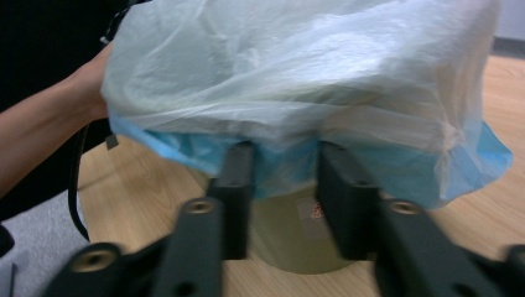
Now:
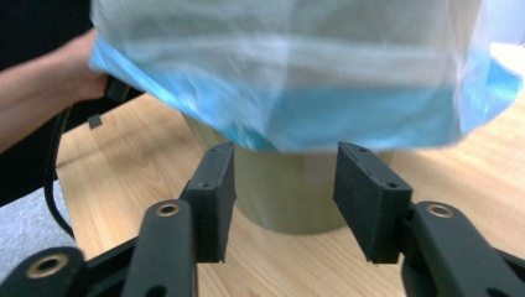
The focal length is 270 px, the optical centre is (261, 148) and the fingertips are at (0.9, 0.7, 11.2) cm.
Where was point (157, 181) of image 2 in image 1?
[170, 209]
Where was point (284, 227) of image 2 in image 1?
[288, 264]
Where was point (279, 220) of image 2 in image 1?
[283, 258]
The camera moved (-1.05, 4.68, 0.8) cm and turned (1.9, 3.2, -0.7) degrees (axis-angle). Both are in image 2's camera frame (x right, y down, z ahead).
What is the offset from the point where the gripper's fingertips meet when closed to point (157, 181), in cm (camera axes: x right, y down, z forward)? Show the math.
Same point in image 1: (170, 209)
Lens distortion: small
With the camera's turn undone = (170, 209) rotated by (-1.9, -3.2, 0.7) degrees = (151, 219)
Parallax in y = 219 − 181 = 38 px
Pixels from centre = 219 − 148 = 71 px
Depth = (focal length × move down − pixels from centre × move ahead) / parallax = (270 × 4.68 − 71 × 0.8) / 38 = (1263.6 − 56.8) / 38 = 1206.8 / 38 = 31.8 cm
Right of the camera = (x − centre x) × depth / focal length = (157 − 261) × 31.8 / 270 = -12.2 cm
Down from the camera = (y − centre y) × depth / focal length = (181 − 148) × 31.8 / 270 = 3.9 cm
Offset = (right, down, depth) − fingertips = (-12.2, 3.9, 31.8) − (0.9, 0.7, 11.2) = (-13.1, 3.2, 20.6) cm
Would the fingertips close on that exact spot? no
